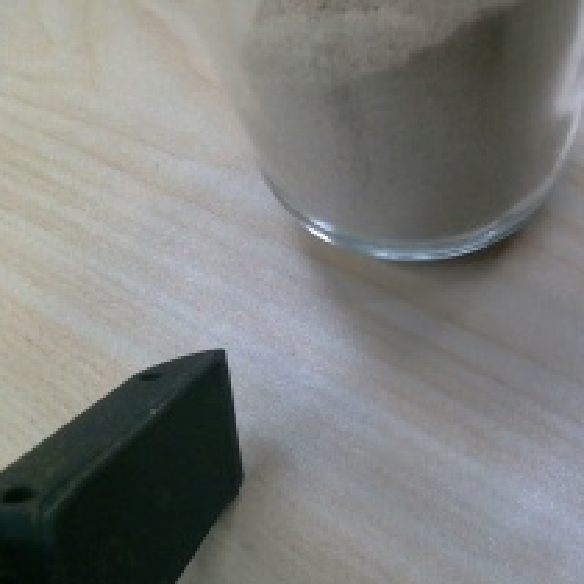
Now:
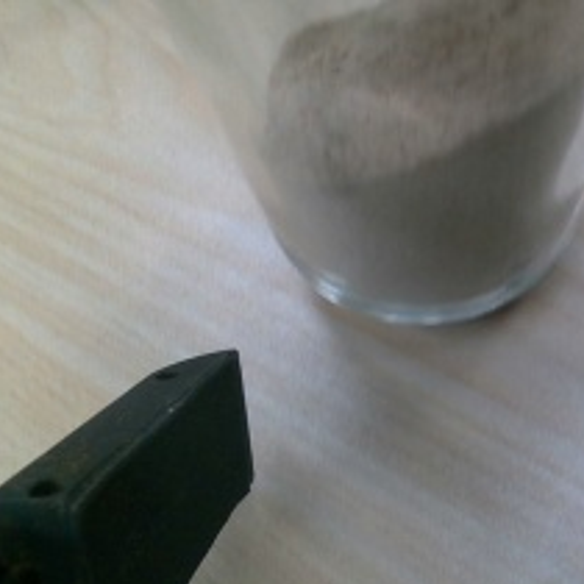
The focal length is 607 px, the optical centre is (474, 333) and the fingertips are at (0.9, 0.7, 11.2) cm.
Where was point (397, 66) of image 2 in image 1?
out of view
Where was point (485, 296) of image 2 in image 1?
[475, 231]
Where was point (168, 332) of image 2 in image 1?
[150, 279]
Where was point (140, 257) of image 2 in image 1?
[122, 207]
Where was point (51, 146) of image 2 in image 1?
[29, 101]
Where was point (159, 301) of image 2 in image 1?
[142, 249]
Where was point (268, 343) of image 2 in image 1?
[254, 288]
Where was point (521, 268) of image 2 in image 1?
[510, 202]
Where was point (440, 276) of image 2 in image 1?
[429, 207]
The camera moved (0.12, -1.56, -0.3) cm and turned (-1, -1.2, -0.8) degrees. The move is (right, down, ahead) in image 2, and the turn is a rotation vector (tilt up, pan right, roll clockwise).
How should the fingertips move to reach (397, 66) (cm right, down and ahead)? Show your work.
Same point in image 1: out of view, so can't triangulate
Depth by eye ≈ 7.8 cm
Right of the camera = (x - centre x) * depth / focal length = (397 - 474) * 7.8 / 607 = -1.0 cm
Down from the camera = (y - centre y) * depth / focal length = (66 - 333) * 7.8 / 607 = -3.4 cm
From the fingertips = (right, down, depth) - fingertips = (-1.0, -3.4, 7.8) - (0.9, 0.7, 11.2) = (-1.9, -4.1, -3.4) cm
Would closing now pinch that exact spot? no
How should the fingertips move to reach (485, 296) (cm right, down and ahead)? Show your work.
Same point in image 1: (475, 231)
Lens distortion: small
Corrected for the turn = (475, 231) rotated by (1, 1.2, 0.8) degrees = (489, 220)
Disparity in y = 220 - 296 = -76 px
Pixels from centre = 220 - 333 = -113 px
Depth = (focal length * move down - pixels from centre * move ahead) / disparity = (607 * (-1.56) - (-113) * (-0.3)) / (-76) = (-946.92 - 33.9) / (-76) = -980.82 / (-76) = 12.9 cm
Right of the camera = (x - centre x) * depth / focal length = (485 - 474) * 12.9 / 607 = 0.2 cm
Down from the camera = (y - centre y) * depth / focal length = (296 - 333) * 12.9 / 607 = -0.8 cm
From the fingertips = (right, down, depth) - fingertips = (0.2, -0.8, 12.9) - (0.9, 0.7, 11.2) = (-0.7, -1.5, 1.7) cm
Would closing now pinch that exact spot? no
